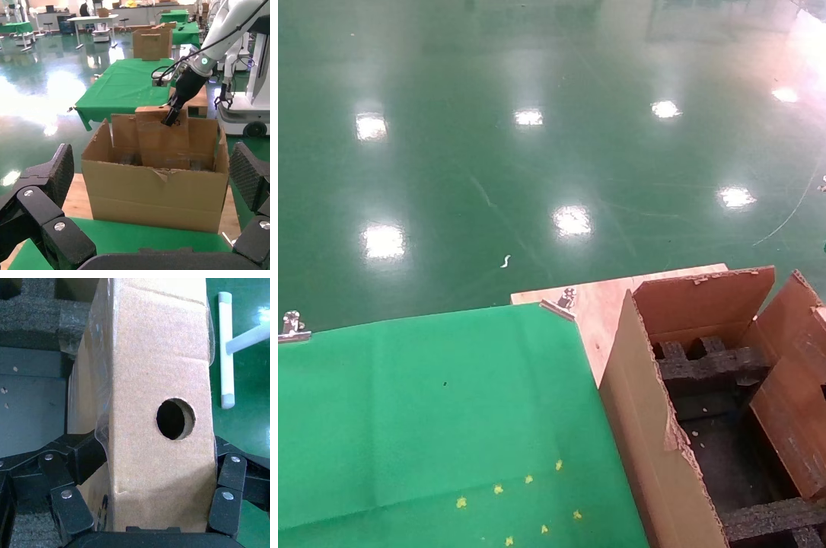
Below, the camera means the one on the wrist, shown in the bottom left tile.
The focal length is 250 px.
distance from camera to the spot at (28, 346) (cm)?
Estimated at 35.4 cm.
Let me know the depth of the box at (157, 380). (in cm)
About 11.0 cm from the camera.
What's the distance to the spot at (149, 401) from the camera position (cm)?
It's 10.8 cm away.
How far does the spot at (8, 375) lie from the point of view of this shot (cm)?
The camera is 37.1 cm from the spot at (8, 375).
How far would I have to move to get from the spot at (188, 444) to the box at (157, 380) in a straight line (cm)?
About 3.2 cm.
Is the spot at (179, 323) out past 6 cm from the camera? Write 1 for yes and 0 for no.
1
